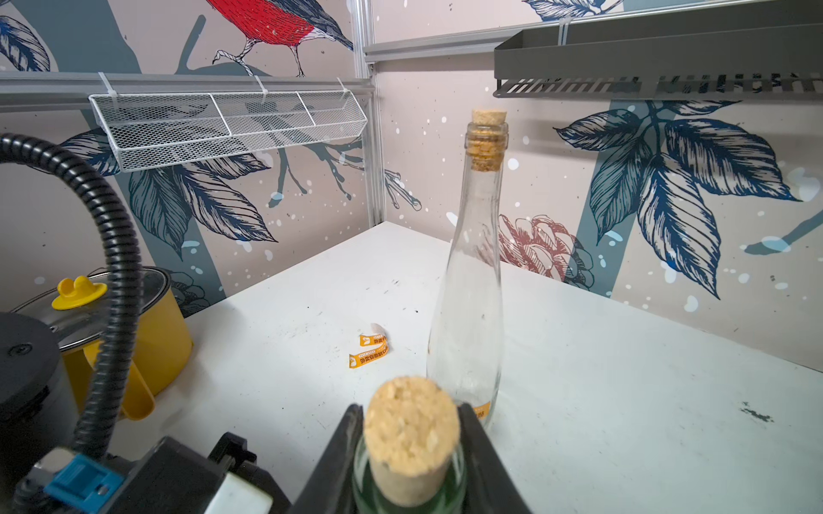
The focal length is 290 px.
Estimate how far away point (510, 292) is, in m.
0.576
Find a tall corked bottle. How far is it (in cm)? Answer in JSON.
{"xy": [464, 359], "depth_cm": 25.4}
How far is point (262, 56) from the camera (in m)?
0.573
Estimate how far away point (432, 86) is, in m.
0.671
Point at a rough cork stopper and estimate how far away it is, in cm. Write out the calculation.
Location: (487, 134)
Edges: (466, 140), (507, 141)
Size in pixels = √((507 − 466)² + (141 − 140)²) = 41 px
True size ≈ 2.7 cm
Distance = focal length × true size ÷ size in pixels = 290 × 2.7 ÷ 41 = 19.1 cm
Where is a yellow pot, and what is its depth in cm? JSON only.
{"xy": [75, 318], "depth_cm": 33.9}
